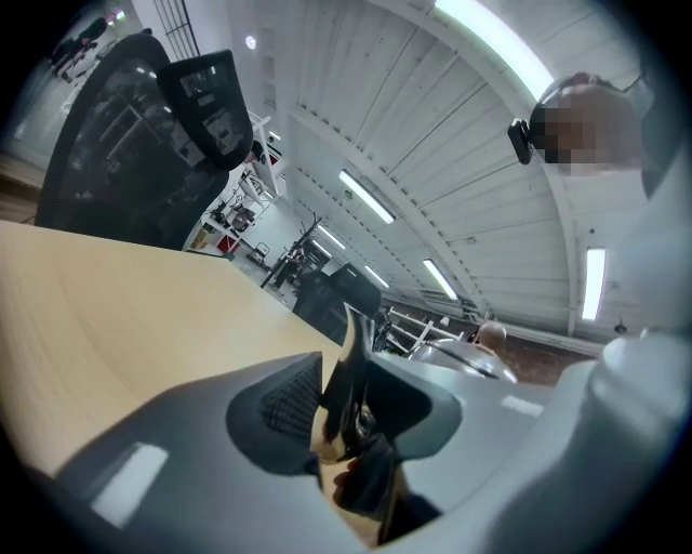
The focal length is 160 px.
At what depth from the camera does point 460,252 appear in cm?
167.4

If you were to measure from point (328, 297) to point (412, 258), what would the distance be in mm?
2304

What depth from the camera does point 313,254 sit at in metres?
3.348

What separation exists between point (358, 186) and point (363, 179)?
0.264 metres

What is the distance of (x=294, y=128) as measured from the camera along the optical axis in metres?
1.541

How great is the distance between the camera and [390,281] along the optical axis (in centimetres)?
354.5

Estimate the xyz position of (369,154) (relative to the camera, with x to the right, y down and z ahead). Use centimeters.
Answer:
(26.1, -122.9, 139.2)

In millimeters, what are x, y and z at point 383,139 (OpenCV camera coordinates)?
(350, -1206, 1152)

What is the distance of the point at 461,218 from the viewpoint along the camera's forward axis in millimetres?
1308

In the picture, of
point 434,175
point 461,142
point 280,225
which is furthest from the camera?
point 280,225

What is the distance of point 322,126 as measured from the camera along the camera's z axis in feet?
4.361

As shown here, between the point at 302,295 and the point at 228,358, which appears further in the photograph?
the point at 302,295

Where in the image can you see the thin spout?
(347,363)

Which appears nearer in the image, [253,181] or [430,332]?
[253,181]

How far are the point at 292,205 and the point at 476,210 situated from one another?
3148 millimetres

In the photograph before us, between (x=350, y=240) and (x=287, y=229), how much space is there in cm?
135.0

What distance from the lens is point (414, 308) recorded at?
3.072m

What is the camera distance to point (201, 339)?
14.3cm
